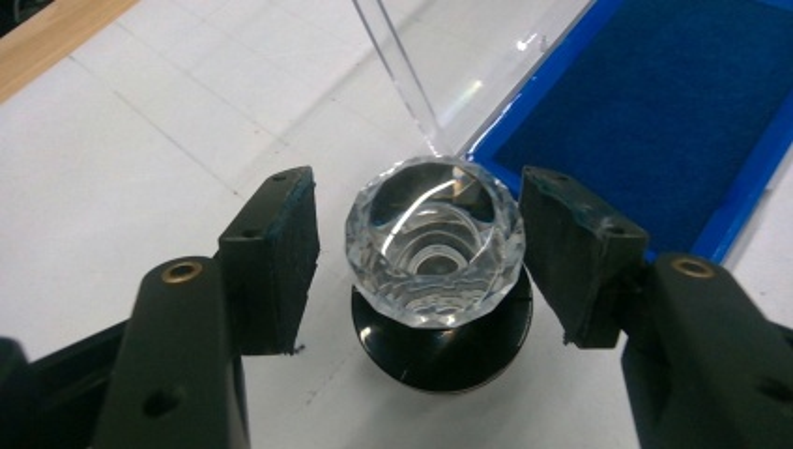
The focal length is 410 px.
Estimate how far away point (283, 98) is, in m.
0.189
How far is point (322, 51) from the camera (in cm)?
19.8
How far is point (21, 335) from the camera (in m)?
0.155
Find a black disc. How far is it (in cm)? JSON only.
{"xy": [442, 360], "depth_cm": 11.1}
